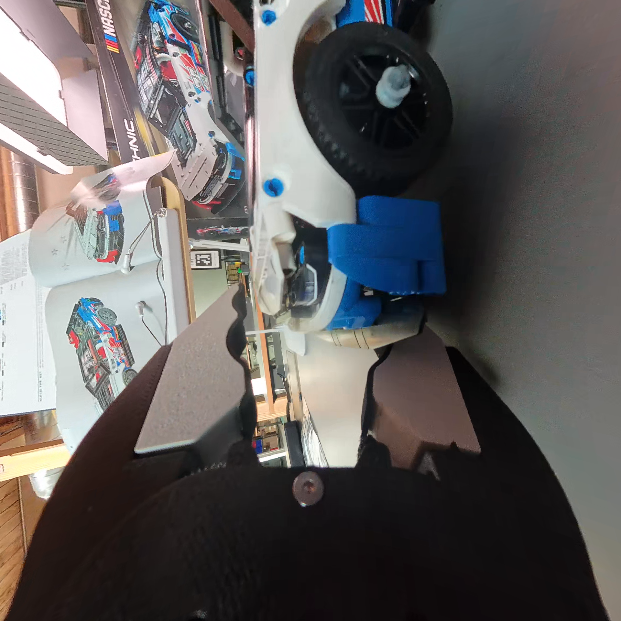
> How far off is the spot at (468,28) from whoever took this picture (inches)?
Approx. 3.3 in.
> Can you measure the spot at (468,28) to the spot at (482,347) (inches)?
Approx. 4.1 in.
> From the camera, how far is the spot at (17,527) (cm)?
Approx. 292.5 cm.
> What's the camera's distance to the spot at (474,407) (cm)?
Approx. 7.0 cm.
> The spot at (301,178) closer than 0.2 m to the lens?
Yes.
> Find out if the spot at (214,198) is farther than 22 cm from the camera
Yes.
